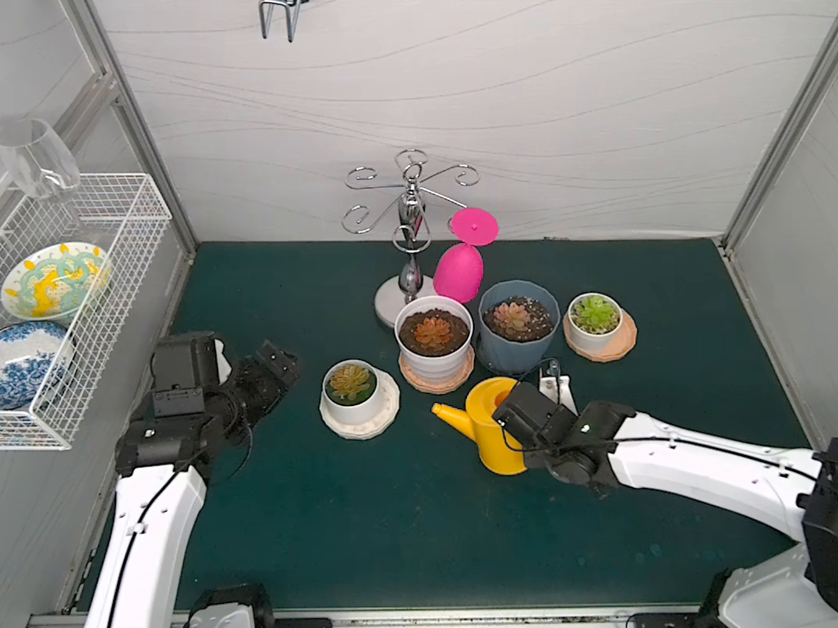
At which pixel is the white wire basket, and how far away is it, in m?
(2, 348), 0.632 m
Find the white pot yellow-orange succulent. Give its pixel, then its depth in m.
(352, 389), 0.921 m
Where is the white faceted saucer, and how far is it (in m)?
(389, 408), 0.983 m
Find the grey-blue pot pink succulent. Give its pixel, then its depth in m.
(516, 319), 0.980 m
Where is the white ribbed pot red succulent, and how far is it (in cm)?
(434, 332), 95.8 cm
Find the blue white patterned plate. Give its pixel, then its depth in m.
(8, 367), 0.640 m
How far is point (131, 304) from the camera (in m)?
0.720
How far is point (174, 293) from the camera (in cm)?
120.5
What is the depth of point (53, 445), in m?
0.595
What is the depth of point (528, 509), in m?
0.875
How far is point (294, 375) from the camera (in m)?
0.705
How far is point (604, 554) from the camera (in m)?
0.832
